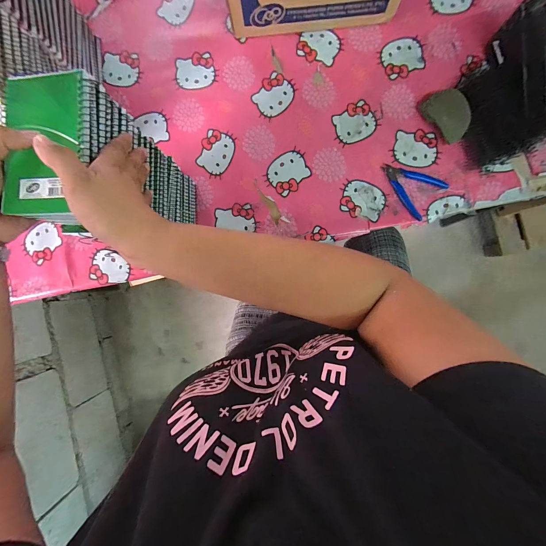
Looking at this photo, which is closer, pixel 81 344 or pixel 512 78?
pixel 512 78

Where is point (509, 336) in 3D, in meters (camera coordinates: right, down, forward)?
(1.106, 0.295, 1.256)

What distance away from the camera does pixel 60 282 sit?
539mm

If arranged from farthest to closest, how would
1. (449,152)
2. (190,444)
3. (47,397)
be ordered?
1. (47,397)
2. (449,152)
3. (190,444)

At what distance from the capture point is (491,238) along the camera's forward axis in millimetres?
1121

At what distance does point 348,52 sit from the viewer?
51.6 centimetres

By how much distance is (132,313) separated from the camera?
124.4cm

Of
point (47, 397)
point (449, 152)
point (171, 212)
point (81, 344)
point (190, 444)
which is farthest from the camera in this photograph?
point (81, 344)

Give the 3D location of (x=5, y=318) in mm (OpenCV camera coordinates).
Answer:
(-273, 47, 273)

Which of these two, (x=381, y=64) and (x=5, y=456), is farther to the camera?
(x=381, y=64)

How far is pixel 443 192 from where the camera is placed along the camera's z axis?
500mm

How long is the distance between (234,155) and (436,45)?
43.3 cm

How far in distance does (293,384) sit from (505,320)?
144.7cm

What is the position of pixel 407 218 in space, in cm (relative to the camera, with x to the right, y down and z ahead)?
(25.1, -10.1, 49.9)

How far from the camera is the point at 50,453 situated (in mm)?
843

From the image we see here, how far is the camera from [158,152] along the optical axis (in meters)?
0.377

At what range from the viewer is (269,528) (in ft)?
0.528

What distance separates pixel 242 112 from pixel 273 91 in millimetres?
74

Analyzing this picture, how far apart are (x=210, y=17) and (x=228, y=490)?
2.470ft

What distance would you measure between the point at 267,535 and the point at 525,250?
1415 mm

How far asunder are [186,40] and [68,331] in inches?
40.91

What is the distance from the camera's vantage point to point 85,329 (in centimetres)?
110.1

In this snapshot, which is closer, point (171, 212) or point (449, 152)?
point (171, 212)
